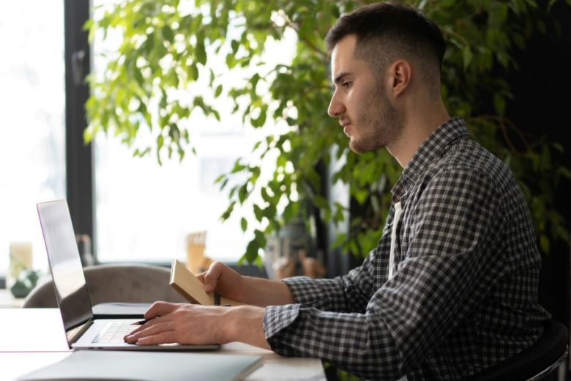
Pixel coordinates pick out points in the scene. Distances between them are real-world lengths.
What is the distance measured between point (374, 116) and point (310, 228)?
5.66ft

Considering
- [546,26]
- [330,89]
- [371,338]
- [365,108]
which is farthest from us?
[546,26]

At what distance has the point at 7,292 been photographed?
10.9 ft

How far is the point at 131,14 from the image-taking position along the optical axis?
2557 mm

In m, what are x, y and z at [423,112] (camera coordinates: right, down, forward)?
(0.26, -0.15, 1.60)

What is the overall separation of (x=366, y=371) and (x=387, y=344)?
5cm

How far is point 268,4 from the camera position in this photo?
94.1 inches

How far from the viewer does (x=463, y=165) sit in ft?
4.51

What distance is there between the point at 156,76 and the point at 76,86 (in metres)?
1.10

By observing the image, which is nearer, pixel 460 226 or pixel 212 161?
pixel 460 226

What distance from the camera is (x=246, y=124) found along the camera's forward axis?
11.7ft

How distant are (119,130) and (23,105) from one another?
3.06 ft

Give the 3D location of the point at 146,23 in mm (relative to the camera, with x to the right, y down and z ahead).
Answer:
(-414, -499, 2536)

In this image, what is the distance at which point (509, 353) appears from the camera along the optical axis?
1418 millimetres

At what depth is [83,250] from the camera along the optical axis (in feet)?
11.4

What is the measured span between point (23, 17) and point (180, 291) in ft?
8.25

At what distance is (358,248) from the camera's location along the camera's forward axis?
269cm

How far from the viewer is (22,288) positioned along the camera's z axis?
10.2 feet

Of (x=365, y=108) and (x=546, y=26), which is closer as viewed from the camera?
(x=365, y=108)

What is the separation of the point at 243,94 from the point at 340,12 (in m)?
0.37

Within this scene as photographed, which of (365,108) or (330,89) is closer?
(365,108)

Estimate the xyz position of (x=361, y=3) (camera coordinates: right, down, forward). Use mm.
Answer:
(213, -527, 2414)

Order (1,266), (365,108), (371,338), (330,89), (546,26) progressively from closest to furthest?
1. (371,338)
2. (365,108)
3. (330,89)
4. (546,26)
5. (1,266)
